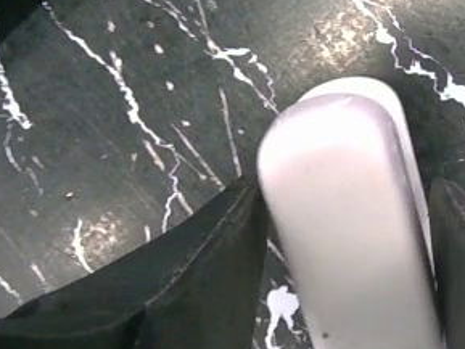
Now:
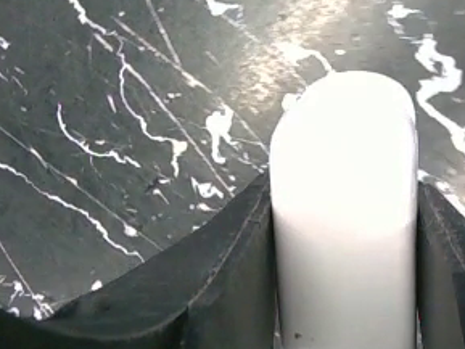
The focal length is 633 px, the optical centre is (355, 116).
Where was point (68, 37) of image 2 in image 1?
[109, 137]
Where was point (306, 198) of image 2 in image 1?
moved
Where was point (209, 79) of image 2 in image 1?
hidden
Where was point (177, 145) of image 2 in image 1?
hidden
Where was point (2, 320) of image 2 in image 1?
on the gripper
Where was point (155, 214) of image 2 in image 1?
out of view
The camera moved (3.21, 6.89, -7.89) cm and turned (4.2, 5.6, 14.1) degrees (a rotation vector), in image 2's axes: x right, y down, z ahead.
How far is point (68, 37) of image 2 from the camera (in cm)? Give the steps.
In image 1: (109, 137)
Lens distortion: small
With the camera's turn undone = (109, 137) rotated by (-4.2, -5.6, -14.1) degrees = (52, 256)
Parallax in y = 256 − 37 = 219 px
Pixels from centre = 256 − 116 = 140 px
Depth = (focal length × move down − pixels from centre × move ahead) ÷ parallax = (633 × 6.89 − 140 × (-7.89)) ÷ 219 = (4361.37 − (-1104.6)) ÷ 219 = 5465.97 ÷ 219 = 25.0 cm
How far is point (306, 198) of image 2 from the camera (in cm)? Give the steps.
In image 1: it moved, so can't triangulate
Estimated depth ≈ 11.6 cm
